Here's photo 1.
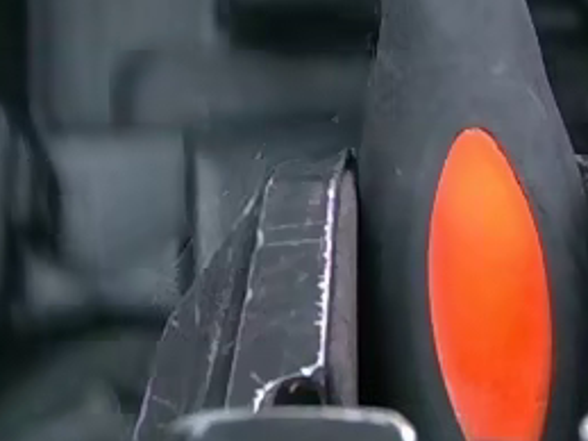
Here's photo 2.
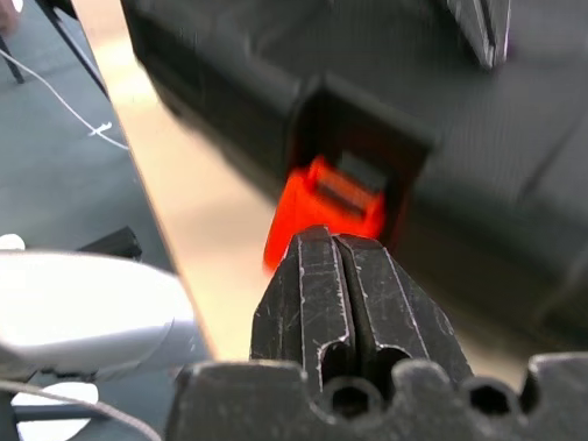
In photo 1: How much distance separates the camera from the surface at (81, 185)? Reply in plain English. I'd estimate 11.9 centimeters.
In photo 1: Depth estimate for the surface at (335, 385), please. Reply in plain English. Estimated at 6.4 centimeters.
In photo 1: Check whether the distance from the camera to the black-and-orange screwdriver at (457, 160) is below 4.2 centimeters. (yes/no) No.
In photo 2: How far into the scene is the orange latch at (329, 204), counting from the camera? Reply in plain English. It's about 13.5 centimeters away.
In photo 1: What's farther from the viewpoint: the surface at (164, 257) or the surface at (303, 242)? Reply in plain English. The surface at (164, 257) is more distant.
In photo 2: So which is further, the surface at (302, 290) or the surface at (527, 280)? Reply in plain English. Looks like the surface at (527, 280).
